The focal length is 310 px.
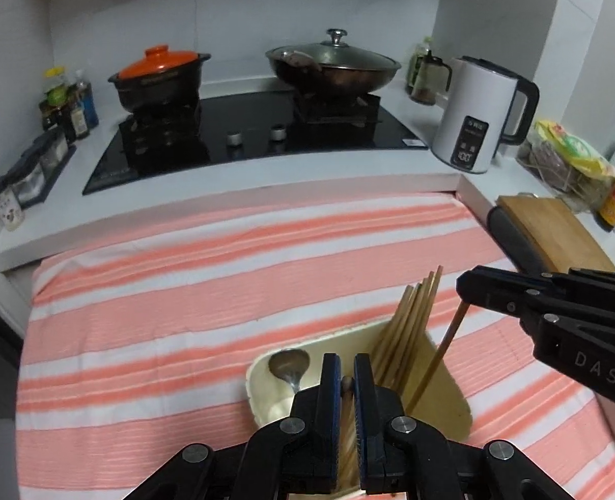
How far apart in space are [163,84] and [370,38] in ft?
2.363

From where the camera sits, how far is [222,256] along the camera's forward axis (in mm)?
478

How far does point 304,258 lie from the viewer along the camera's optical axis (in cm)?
48.5

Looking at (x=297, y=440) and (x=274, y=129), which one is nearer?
(x=297, y=440)

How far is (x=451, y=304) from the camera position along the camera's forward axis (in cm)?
43.4

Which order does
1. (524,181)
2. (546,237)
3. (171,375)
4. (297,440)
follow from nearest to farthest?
1. (297,440)
2. (171,375)
3. (546,237)
4. (524,181)

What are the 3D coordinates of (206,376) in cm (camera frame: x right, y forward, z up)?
(-12.6, 34.4, -14.8)

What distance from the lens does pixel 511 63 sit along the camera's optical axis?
60.5cm

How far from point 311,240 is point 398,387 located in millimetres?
297

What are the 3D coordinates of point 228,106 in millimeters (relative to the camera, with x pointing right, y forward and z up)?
(-231, 809, 409)

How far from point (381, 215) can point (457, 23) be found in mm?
797

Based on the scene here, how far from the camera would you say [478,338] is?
0.390 metres

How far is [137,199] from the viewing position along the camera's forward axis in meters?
0.502

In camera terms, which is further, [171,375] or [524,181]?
[524,181]

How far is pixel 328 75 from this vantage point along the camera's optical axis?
591mm

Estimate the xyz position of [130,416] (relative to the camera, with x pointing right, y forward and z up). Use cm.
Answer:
(-22.2, 29.8, -19.1)

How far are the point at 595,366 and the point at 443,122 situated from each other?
66.3 centimetres

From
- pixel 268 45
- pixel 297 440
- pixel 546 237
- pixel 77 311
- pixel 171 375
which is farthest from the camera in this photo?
pixel 268 45

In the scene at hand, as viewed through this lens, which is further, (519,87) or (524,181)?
(524,181)

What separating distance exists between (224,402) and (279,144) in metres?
0.509

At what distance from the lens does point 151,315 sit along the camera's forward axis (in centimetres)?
39.9

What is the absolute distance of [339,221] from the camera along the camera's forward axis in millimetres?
549

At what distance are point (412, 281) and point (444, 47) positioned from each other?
91.0 cm
